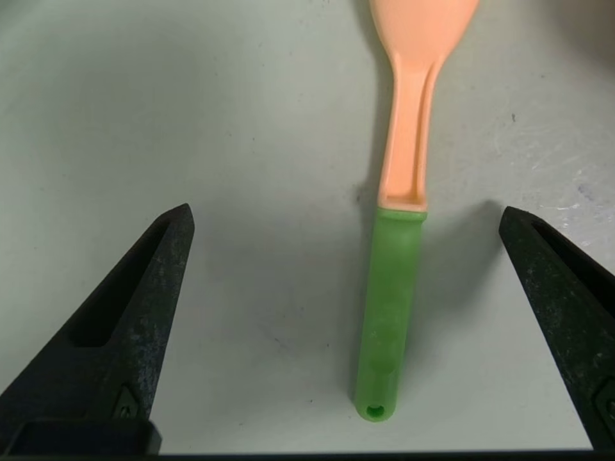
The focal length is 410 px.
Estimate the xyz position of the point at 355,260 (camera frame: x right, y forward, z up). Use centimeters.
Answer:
(1.6, 13.7, -1.0)

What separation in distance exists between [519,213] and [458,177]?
0.074 ft

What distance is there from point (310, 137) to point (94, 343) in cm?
8.5

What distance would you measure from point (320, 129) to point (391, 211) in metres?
0.04

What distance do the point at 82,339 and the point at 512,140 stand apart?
0.12 metres

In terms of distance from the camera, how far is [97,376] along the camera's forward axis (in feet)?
0.22

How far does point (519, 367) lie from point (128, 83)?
161mm

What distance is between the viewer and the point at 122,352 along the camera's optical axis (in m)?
0.07

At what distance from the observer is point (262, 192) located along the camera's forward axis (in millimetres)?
136

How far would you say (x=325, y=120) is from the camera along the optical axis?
13.0cm

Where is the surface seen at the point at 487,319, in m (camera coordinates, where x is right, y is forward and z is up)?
(0.060, 0.135, -0.030)

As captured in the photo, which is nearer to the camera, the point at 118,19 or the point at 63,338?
the point at 63,338

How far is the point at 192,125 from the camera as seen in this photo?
0.444ft

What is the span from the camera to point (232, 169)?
0.447ft

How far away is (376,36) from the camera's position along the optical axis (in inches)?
4.86

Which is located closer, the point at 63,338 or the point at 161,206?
the point at 63,338

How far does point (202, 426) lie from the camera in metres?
0.16

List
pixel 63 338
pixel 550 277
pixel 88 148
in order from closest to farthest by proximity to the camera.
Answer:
pixel 63 338
pixel 550 277
pixel 88 148

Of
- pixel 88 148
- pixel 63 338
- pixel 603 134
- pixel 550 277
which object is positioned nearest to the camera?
pixel 63 338

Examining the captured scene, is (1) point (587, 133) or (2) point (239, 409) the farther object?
(2) point (239, 409)

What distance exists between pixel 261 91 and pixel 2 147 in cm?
9.4

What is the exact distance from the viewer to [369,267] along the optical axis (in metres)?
0.13

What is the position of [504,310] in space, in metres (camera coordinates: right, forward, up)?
(0.065, 0.134, -0.026)
